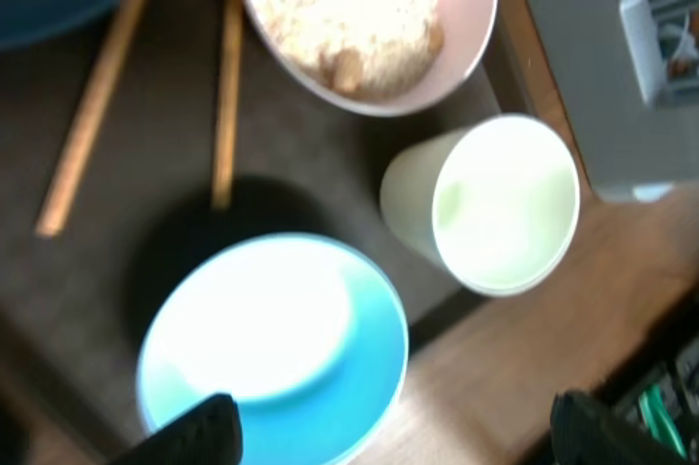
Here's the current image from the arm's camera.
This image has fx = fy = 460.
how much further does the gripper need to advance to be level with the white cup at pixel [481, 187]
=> ~17.7 centimetres
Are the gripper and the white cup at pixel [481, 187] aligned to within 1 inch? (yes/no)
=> no
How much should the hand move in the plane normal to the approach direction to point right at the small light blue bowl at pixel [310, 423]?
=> 4.3 centimetres left / 11.5 centimetres down
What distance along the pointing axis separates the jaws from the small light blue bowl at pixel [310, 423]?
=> ~10.6 centimetres
